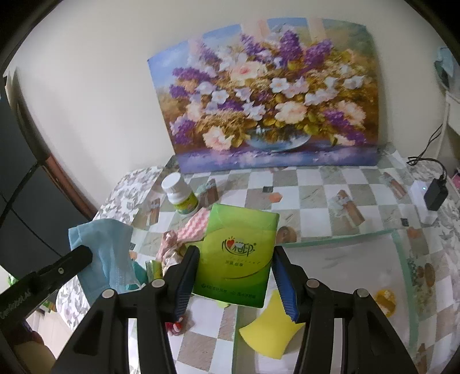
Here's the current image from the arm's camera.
<question>Suppose a cable pulls the green tissue pack and the yellow sponge toward the lens at the same speed. Does the green tissue pack arrive first?</question>
<answer>Yes.</answer>
<question>If this photo were placed immediately to the right of another photo, would the blue cloth at pixel (101, 270) be closer to the join than to this photo's outer edge?</question>
<answer>Yes.</answer>
